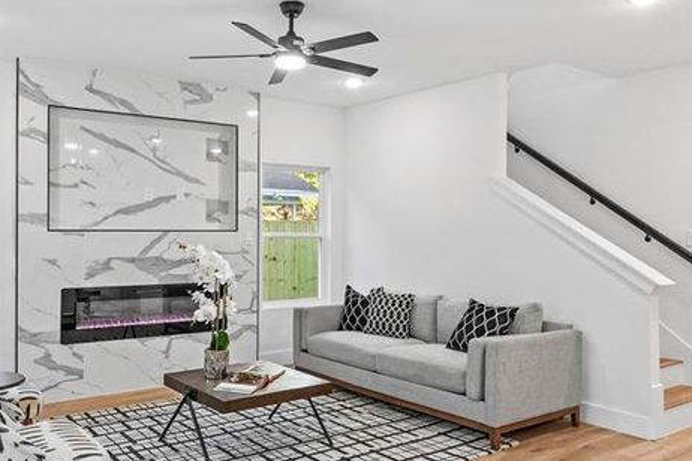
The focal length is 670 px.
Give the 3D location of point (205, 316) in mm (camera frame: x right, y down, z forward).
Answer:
(-878, 536, 4131)

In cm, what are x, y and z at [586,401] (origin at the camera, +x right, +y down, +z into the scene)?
(177, 127, 512)

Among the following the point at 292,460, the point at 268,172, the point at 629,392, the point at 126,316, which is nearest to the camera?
the point at 292,460

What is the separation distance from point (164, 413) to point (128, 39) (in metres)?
2.77

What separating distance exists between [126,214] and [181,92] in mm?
1226

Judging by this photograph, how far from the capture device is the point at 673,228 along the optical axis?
5.67 meters

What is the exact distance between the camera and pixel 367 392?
545 centimetres

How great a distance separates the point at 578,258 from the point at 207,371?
2.87m

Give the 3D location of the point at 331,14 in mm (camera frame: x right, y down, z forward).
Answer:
(-95, -1334, 4133)

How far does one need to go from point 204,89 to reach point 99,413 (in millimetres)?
2996

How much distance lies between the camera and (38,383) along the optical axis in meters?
5.22

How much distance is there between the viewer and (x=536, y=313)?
16.8 feet

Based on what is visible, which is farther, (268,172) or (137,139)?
(268,172)

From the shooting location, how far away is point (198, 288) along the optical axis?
6076mm

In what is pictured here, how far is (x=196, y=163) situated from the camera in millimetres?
6157

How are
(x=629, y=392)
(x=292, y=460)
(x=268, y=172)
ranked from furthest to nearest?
(x=268, y=172) → (x=629, y=392) → (x=292, y=460)

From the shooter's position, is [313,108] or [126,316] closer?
[126,316]

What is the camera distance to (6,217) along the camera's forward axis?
16.9 ft

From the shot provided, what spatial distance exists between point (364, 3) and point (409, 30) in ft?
2.15

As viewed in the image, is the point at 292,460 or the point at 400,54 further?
the point at 400,54

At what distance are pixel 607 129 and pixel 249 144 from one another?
10.7 feet

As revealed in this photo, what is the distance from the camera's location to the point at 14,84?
5.16 meters

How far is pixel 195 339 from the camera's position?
603 cm
